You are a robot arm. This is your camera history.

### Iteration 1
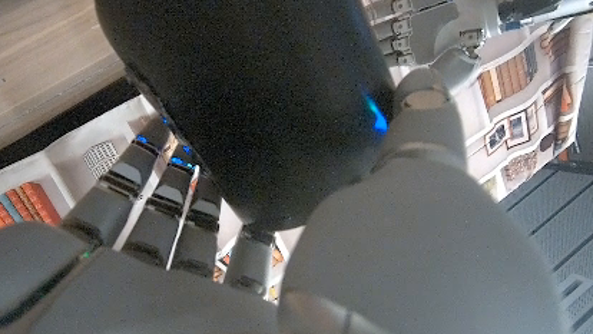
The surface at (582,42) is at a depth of 110.7 cm.
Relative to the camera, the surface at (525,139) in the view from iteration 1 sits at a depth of 116.9 cm.

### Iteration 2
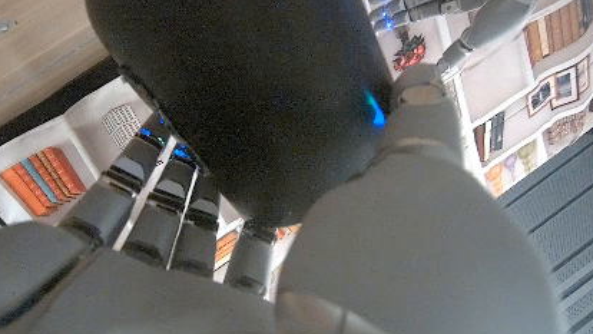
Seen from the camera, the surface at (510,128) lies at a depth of 104.1 cm.
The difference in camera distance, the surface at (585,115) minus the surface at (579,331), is -23.6 cm.
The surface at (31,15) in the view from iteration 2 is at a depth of 23.2 cm.
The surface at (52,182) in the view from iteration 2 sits 59.4 cm from the camera.

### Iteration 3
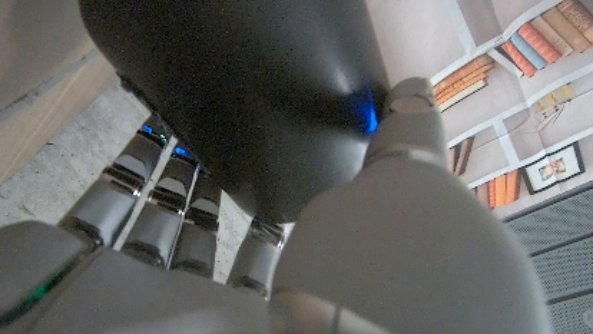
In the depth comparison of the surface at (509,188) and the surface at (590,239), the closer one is the surface at (509,188).
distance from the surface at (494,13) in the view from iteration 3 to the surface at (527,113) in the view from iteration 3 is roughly 22.9 cm
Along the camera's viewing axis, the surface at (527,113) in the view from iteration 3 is 77.9 cm out.
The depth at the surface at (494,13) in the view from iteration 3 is 67.3 cm.
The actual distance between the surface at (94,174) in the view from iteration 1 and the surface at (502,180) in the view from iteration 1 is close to 121.8 cm.
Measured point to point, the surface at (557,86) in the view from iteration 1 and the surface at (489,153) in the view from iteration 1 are 29.0 cm apart.
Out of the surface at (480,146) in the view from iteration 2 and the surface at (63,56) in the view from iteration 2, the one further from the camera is the surface at (480,146) in the view from iteration 2.
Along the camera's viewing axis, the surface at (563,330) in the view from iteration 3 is 129.7 cm out.
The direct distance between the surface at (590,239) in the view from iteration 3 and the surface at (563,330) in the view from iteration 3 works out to 37.4 cm.
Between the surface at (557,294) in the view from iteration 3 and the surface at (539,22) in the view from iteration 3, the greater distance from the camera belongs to the surface at (557,294) in the view from iteration 3.
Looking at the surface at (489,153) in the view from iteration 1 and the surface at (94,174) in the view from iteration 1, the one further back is the surface at (489,153) in the view from iteration 1.
